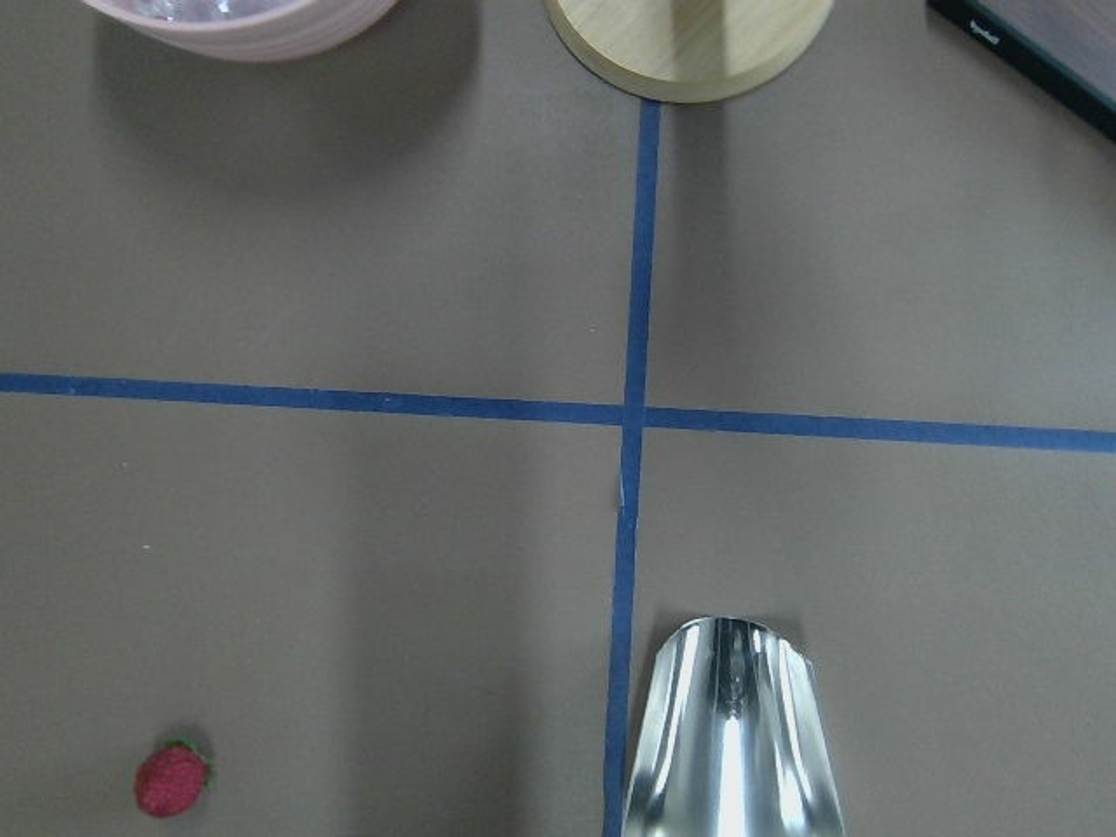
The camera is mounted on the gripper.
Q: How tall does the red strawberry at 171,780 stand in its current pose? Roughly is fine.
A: It's 3cm tall.
